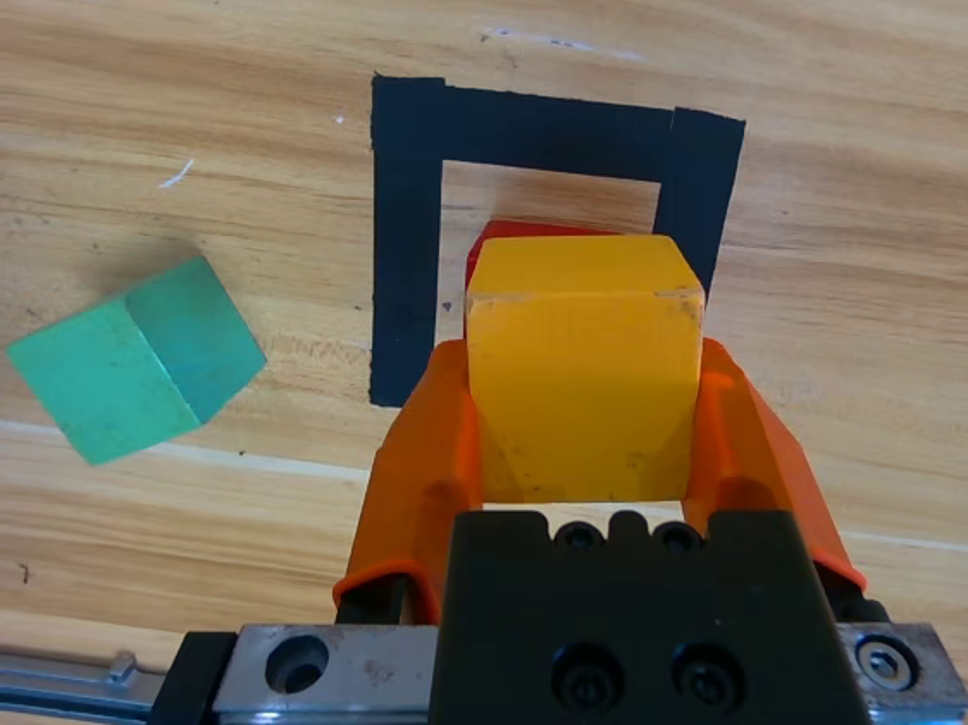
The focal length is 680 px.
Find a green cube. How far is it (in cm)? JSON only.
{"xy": [135, 371], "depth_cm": 17.7}
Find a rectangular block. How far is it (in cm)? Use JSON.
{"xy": [583, 324], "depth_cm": 11.7}
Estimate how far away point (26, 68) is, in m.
0.189
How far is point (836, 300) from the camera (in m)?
0.201
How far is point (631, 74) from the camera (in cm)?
18.0
